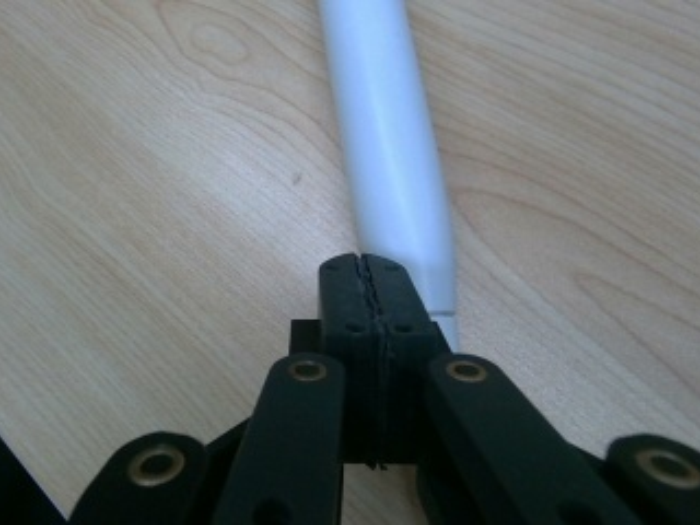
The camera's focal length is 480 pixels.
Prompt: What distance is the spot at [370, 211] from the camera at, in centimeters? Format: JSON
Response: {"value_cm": 13}

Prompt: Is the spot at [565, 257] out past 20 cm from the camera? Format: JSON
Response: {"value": false}

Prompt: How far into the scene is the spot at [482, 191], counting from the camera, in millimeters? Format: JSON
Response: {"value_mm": 137}

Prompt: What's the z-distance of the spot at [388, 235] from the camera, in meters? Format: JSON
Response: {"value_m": 0.12}

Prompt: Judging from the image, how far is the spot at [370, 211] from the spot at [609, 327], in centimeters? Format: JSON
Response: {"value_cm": 7}

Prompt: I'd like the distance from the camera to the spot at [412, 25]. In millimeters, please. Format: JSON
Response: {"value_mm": 156}

